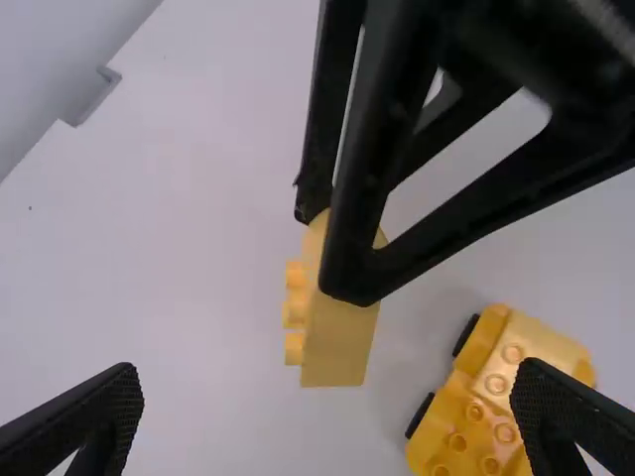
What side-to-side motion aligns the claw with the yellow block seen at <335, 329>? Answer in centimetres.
0.2 cm right
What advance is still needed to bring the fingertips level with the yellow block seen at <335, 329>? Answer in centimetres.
1.2 cm
